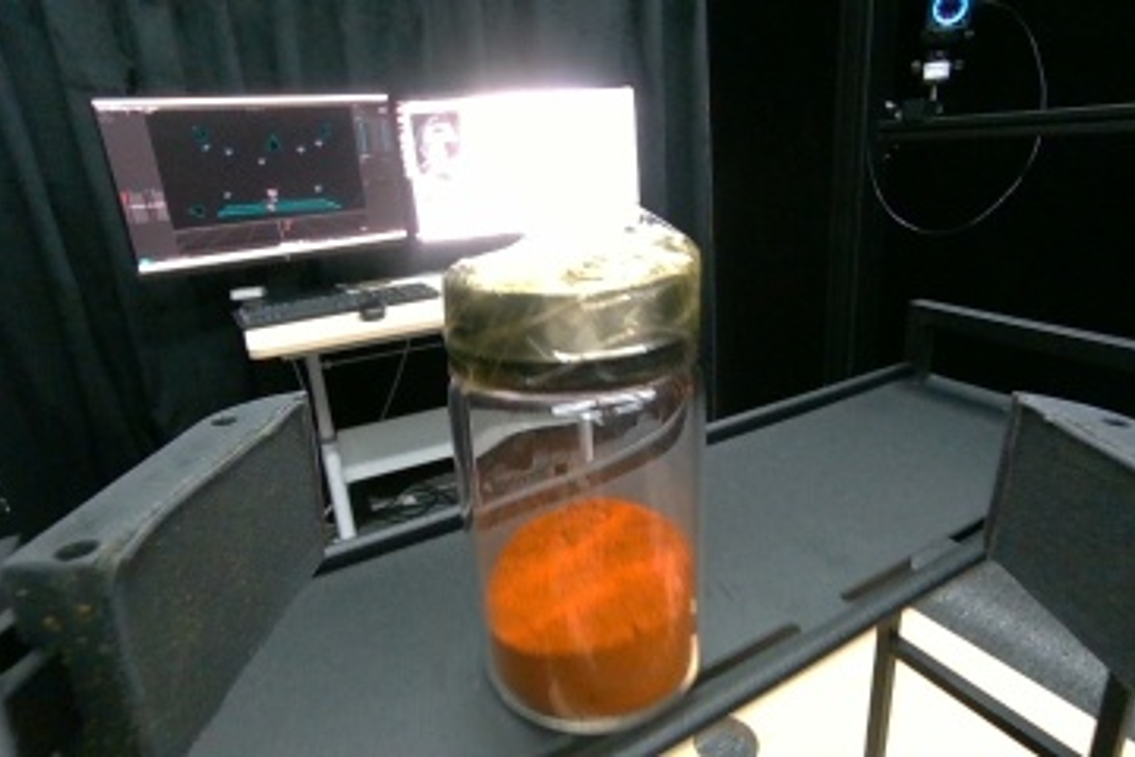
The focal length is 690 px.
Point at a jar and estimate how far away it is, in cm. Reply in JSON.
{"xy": [572, 307], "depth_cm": 12.9}
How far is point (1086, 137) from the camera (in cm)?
103.9
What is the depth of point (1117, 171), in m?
1.014
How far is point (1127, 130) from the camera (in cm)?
95.5
